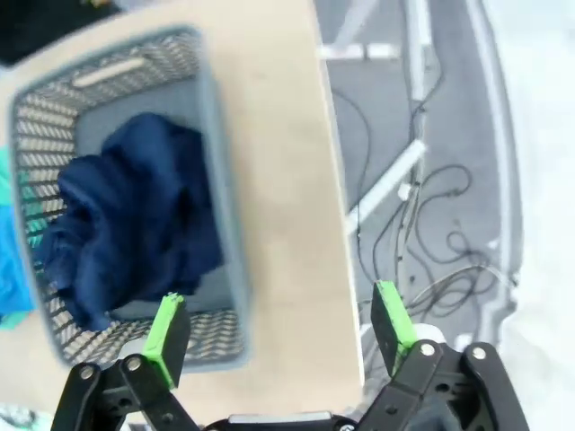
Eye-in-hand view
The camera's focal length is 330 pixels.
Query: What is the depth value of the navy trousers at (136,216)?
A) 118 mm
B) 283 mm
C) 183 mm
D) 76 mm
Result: B
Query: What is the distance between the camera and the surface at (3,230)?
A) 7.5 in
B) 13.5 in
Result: B
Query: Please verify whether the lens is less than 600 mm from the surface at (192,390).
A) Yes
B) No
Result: A
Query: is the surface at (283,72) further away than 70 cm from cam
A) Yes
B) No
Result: B
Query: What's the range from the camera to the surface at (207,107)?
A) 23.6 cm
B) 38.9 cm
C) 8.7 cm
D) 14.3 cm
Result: A
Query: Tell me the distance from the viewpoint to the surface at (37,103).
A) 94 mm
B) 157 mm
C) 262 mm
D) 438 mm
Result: C
